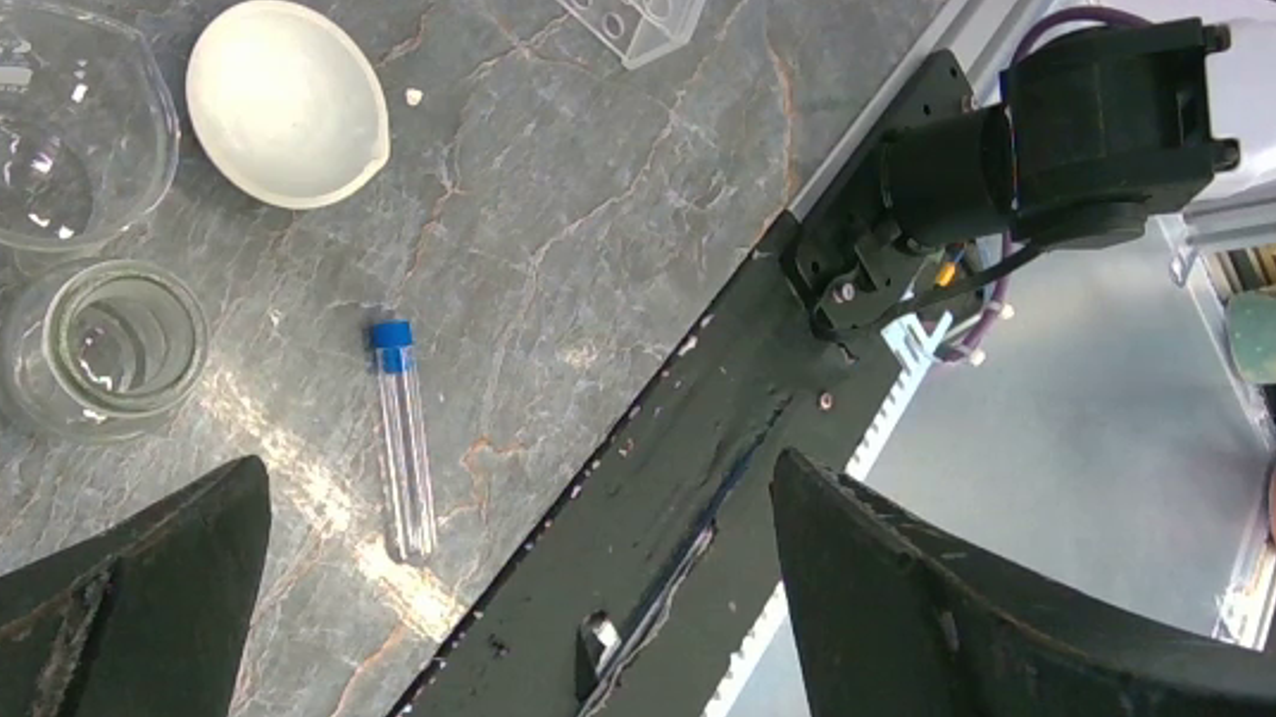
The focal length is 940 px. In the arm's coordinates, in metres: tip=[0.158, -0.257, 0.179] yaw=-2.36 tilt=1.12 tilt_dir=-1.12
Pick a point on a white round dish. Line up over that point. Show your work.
White round dish: pixel (286, 96)
Going straight down, the gripper lands at: (222, 484)
Error right in the picture ≈ 0.010 m
Error up in the picture ≈ 0.122 m
Picture right, in the arm's axes = (cos(yaw), sin(yaw)) = (cos(-2.36), sin(-2.36)) = (-0.710, -0.704)
Picture up, in the arm's axes = (-sin(yaw), cos(yaw)) = (0.704, -0.710)
Move = error right × picture right + error up × picture up = 0.010 × (-0.710, -0.704) + 0.122 × (0.704, -0.710) = (0.079, -0.094) m
Target = tip + move = (0.158, -0.257) + (0.079, -0.094) = (0.237, -0.351) m
Distance to move = √(0.079² + (-0.094)²) = 0.123 m
Lined up before moving (within 0.02 m)? 0.123 ≥ 0.02, so no
